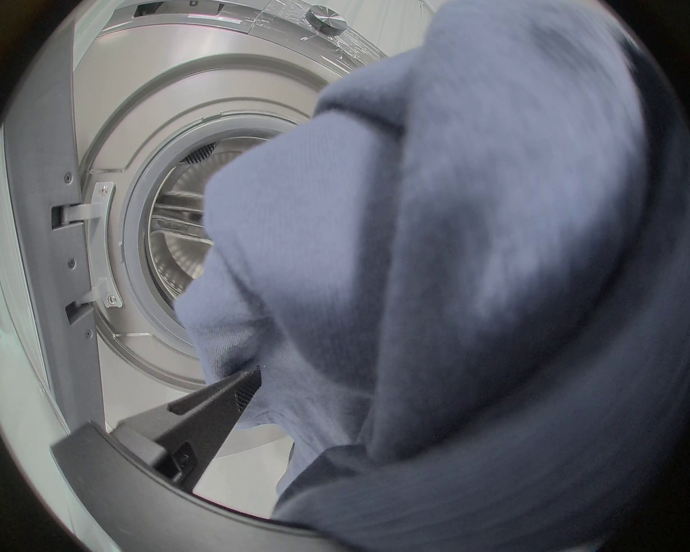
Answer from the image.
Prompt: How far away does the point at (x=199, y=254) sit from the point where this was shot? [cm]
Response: ~39.0 cm

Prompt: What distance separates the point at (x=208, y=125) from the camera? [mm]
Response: ~126 mm

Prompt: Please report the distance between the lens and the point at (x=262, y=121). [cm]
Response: ~15.5 cm

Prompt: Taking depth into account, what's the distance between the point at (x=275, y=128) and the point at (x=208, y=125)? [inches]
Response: ~2.8 in

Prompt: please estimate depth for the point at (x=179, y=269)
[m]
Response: ~0.364 m

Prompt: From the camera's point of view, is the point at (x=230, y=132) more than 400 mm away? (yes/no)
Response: no

